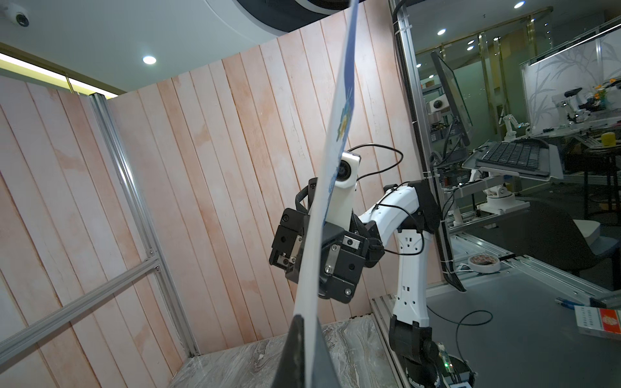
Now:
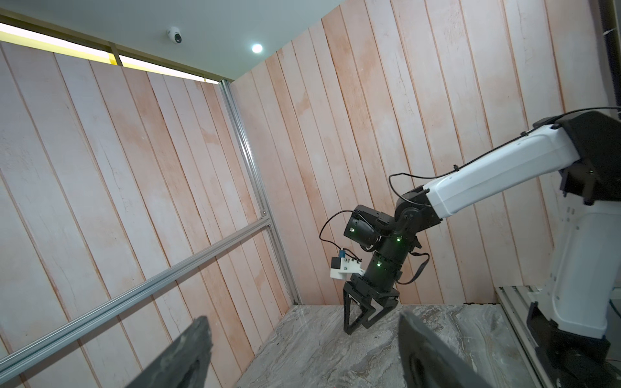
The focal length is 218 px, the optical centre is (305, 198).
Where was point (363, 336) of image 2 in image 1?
[266, 374]
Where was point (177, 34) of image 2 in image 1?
[20, 15]
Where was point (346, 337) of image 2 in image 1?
[249, 381]
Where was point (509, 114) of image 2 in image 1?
[369, 166]
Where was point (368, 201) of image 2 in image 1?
[270, 234]
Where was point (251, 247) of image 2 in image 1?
[130, 298]
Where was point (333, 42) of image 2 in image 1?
[234, 83]
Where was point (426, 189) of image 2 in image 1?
moved
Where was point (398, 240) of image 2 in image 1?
moved
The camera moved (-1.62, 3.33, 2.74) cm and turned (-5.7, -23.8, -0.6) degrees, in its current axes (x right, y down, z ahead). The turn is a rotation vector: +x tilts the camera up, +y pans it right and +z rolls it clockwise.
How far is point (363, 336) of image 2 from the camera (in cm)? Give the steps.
Same point in image 1: (266, 374)
Lens distortion: small, but non-square pixels can throw off triangulation
Depth ≈ 64.3 cm
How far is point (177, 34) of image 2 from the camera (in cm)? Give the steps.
Same point in image 1: (20, 15)
Lens distortion: small, but non-square pixels can throw off triangulation
Depth ≈ 189.8 cm
